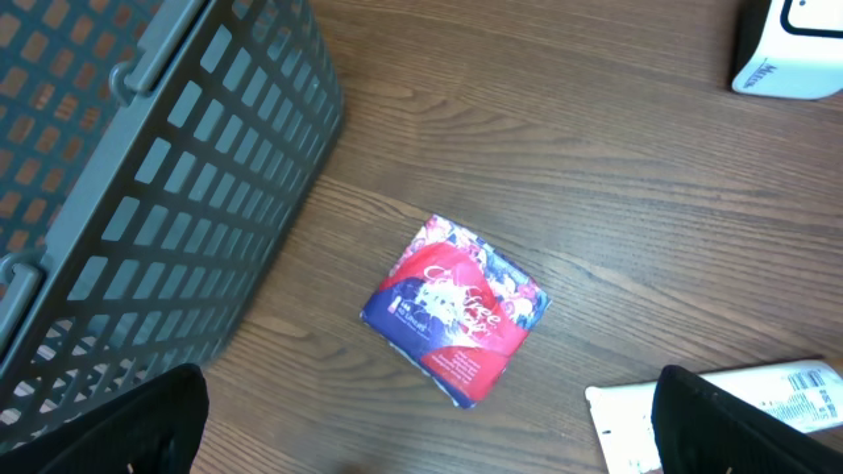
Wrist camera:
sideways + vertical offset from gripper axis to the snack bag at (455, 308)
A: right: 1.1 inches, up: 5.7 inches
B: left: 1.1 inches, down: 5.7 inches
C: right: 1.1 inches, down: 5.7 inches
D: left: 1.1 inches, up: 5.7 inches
C: right: 1.1 inches, down: 5.7 inches

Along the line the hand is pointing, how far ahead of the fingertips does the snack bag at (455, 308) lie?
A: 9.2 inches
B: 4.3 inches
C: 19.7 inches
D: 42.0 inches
A: 9.2 inches

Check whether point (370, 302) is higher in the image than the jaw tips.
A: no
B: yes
B: yes

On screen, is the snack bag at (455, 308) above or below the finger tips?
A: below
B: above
B: above

